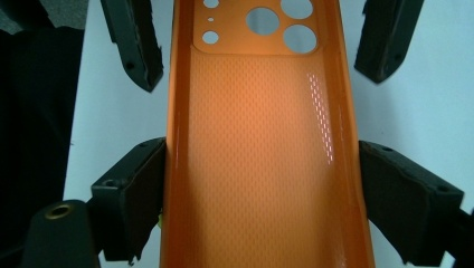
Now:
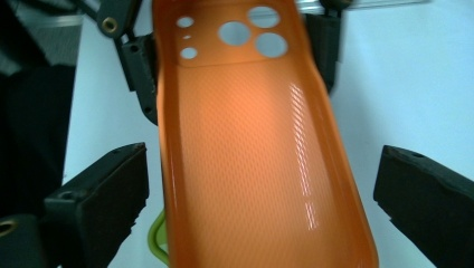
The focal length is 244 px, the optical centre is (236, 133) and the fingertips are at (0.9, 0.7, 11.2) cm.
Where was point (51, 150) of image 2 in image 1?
[57, 117]
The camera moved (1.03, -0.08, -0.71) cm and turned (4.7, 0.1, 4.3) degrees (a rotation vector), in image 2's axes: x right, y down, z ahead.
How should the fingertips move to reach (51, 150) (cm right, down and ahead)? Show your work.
Same point in image 1: (57, 117)
Lens distortion: small
With the camera's turn undone = (57, 117) rotated by (-4.7, -0.1, -4.3) degrees = (56, 151)
Parallax in x = 56 - 51 = 5 px, too small to triangulate
Estimated depth: about 23.8 cm
Right of the camera: about -18.2 cm
Down from the camera: about 1.6 cm
From the fingertips = (right, down, depth) - fingertips = (-18.2, 1.6, 23.8) - (0.9, 0.7, 11.2) = (-19.1, 0.9, 12.6) cm
Would the fingertips close on that exact spot? no
